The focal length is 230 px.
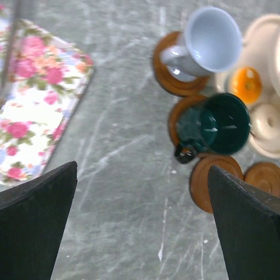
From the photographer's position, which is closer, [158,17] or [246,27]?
[158,17]

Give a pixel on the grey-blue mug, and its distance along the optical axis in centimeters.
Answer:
[210, 41], 33.7 centimeters

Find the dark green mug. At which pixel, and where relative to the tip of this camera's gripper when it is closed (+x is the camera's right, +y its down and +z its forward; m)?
(216,123), offset (0.130, -0.046, 0.238)

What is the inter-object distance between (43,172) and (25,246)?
0.259 meters

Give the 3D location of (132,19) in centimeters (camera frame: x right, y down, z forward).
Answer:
(-1.3, -19.6, 37.4)

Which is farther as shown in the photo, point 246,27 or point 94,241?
point 246,27

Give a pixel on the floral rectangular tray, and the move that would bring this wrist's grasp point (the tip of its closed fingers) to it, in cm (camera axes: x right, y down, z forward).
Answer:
(24, 117), offset (-16.3, -5.1, 17.6)

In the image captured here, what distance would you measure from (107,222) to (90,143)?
0.125m

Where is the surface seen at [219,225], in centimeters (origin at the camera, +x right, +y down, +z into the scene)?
(4.3, 4.6, 11.9)

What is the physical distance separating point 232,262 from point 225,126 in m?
0.295

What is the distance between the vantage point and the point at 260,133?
1.316 ft

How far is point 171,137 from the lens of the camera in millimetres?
384

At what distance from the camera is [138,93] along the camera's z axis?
375 millimetres

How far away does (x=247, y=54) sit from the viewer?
0.421 m

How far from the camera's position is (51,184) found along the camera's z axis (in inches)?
4.49

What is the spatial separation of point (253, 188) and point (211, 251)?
36.6 cm

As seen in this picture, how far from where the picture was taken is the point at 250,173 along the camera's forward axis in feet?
1.386

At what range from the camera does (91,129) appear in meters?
0.354

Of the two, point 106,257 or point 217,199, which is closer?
point 217,199

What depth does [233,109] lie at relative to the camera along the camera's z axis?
33.8cm
